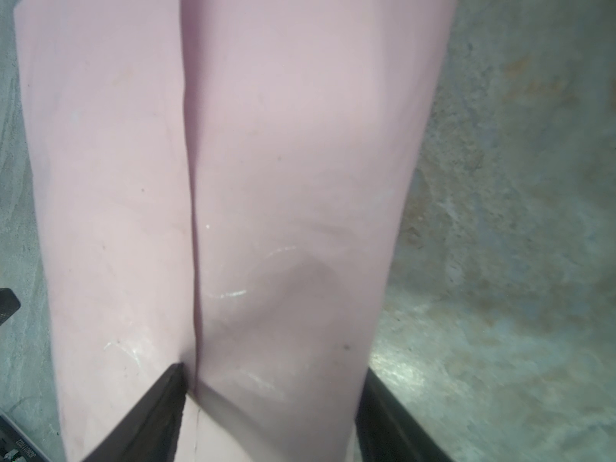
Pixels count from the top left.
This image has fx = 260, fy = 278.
Roughly how far is the spot at (10,191) from the spot at (22,384) in the actual scene, in centimetres? Leave out the unit.
Answer:
25.7
Is the spot at (500,327) or the spot at (10,191) the nearer one?
Answer:
spot at (500,327)
The spot at (500,327) is how far from the spot at (10,91), in centimetres? Leave out the unit.
Answer:
43.3
The spot at (467,335) — depth, in centimetres? Leave out the unit.
Answer:
12.9
